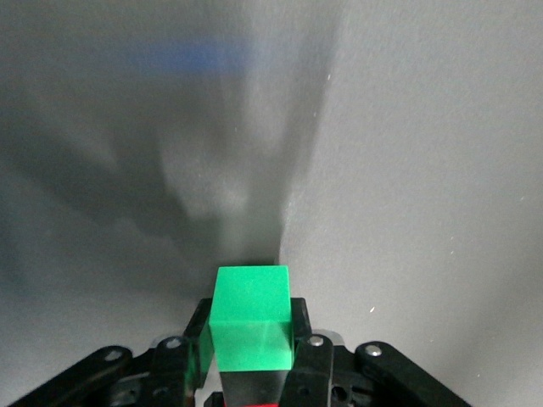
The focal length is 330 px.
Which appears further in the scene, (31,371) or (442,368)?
(442,368)

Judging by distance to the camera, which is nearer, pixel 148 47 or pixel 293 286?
pixel 148 47

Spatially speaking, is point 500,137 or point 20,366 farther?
point 20,366

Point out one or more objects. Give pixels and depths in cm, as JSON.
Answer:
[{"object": "green cube", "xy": [250, 317], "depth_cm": 13.7}]

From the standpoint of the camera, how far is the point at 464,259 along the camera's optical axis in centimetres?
20.8

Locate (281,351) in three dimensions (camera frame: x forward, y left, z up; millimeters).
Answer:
(144, -3, -63)

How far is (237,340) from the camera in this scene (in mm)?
140

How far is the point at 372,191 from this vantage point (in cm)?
16.9

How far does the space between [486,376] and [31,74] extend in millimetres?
394

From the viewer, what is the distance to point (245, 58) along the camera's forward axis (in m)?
0.126

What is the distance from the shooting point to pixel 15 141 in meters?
0.130

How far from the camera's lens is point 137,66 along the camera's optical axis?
0.401 feet

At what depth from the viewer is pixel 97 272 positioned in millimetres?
171

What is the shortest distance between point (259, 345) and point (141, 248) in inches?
3.02

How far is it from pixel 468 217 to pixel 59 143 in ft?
0.690

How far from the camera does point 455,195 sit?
0.179 metres

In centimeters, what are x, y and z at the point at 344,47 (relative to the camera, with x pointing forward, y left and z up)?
(12.9, -2.8, 6.3)

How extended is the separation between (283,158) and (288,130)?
0.044 feet
